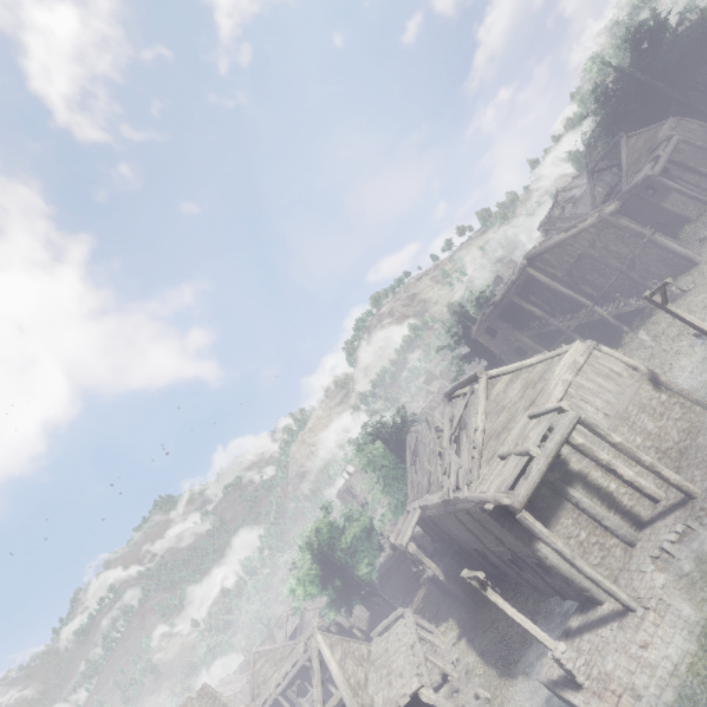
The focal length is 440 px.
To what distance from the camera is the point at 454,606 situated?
26344 mm

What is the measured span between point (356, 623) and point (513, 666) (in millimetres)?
35164

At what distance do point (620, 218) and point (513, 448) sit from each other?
24.5 meters

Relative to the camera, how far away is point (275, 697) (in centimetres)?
3855

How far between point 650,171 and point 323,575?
135ft

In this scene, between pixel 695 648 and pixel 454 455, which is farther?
pixel 454 455

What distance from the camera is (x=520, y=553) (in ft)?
61.0

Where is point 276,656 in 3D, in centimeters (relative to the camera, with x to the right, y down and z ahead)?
(-761, 3027, 4163)

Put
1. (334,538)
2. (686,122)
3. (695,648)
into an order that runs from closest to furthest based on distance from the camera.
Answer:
(695,648)
(334,538)
(686,122)

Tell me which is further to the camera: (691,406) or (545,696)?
(691,406)

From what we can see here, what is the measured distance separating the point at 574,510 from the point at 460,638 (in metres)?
12.0

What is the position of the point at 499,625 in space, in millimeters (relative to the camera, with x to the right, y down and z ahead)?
(7682, 14352, 22540)

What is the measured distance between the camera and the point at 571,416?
17.0m

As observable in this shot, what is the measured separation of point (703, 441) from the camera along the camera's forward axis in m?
18.2

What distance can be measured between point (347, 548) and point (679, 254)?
106 ft

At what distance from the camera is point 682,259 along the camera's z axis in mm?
30878

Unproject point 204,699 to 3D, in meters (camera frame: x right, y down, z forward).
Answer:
(-12.05, 28.15, 33.41)

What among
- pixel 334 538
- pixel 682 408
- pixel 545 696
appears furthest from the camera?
pixel 334 538

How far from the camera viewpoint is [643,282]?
105 feet

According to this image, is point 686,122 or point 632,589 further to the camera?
point 686,122

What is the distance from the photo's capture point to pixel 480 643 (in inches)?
895

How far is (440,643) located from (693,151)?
142ft

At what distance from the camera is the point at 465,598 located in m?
24.7
